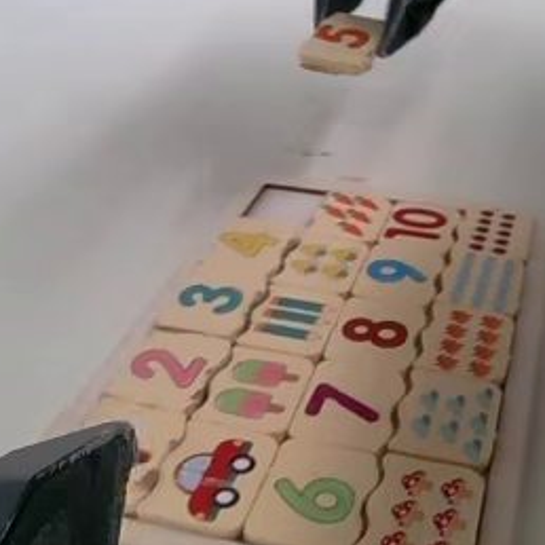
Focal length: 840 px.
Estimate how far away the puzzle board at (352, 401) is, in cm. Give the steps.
True span ≈ 12.7 cm
Edges: (109, 363), (526, 429)
Apparent span = √((526 − 109)² + (429 − 363)²) = 422 px
Distance from the camera = focal length × true span ÷ apparent span = 840 × 12.7 ÷ 422 = 25.3 cm
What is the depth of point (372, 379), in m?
0.253
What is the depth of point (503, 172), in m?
0.376
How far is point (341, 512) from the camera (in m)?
0.214
